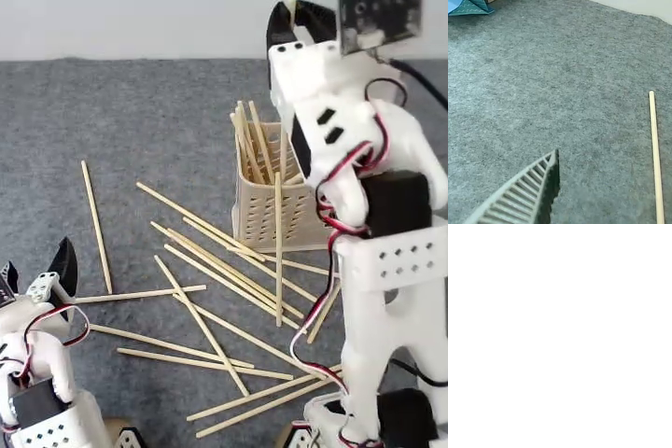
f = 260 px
- depth of the spot at [545, 128]
Options: 900 millimetres | 253 millimetres | 477 millimetres | 134 millimetres
- 253 millimetres
- Depth comparison between the spot at [548, 203] and the carpet at [541, 80]: which is farther?
Options: the carpet at [541, 80] | the spot at [548, 203]
- the carpet at [541, 80]
- Give the depth of the spot at [598, 168] relative to the camera.
Options: 466 millimetres | 225 millimetres | 968 millimetres
- 225 millimetres
- What's the depth to the spot at [617, 121]?
Options: 263 millimetres | 500 millimetres
- 263 millimetres
- Estimate how far from the lens the spot at [530, 89] is.
Options: 290 millimetres | 205 millimetres
- 290 millimetres
- In the actual world, the carpet at [541, 80] is how far from the spot at [548, 203]?
Options: 46 millimetres | 99 millimetres | 213 millimetres
- 213 millimetres
- Is the spot at [570, 113] less than 600 millimetres away from where the picture was taken?
Options: Yes | No
- Yes
